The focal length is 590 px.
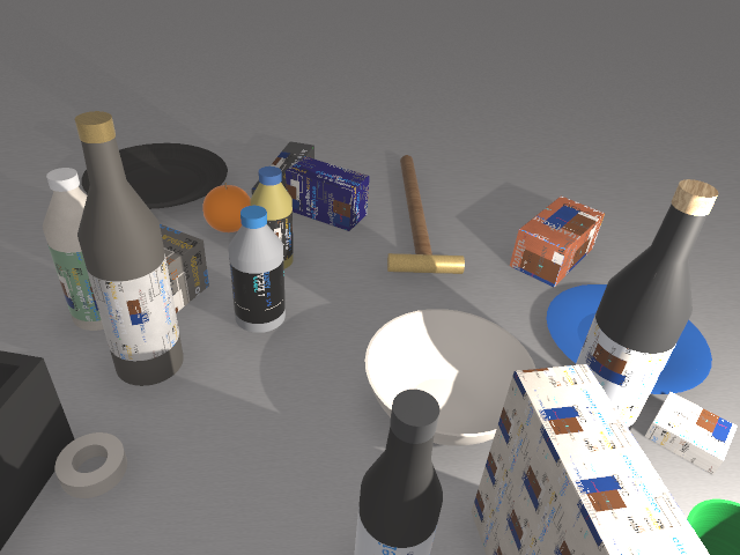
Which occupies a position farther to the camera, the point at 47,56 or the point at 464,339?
the point at 47,56

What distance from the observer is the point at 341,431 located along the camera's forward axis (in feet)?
2.083

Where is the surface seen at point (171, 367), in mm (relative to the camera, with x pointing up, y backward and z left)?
(-102, -675, 226)

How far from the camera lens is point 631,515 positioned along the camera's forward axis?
0.359m

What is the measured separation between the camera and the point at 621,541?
34.5 cm

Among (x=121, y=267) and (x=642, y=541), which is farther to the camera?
(x=121, y=267)

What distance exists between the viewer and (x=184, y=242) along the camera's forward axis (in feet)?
2.493

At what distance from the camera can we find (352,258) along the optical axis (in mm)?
887

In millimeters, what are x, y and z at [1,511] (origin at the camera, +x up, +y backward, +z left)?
(-200, -506, 315)

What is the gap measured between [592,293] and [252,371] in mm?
481

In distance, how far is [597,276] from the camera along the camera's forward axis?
35.03 inches

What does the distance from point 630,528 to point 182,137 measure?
1.070 meters

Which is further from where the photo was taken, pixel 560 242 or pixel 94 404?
pixel 560 242

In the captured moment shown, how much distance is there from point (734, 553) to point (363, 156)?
87.2cm

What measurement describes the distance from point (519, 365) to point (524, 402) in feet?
0.759

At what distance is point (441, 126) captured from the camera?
1.299 metres

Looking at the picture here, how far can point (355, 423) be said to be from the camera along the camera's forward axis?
0.645 meters
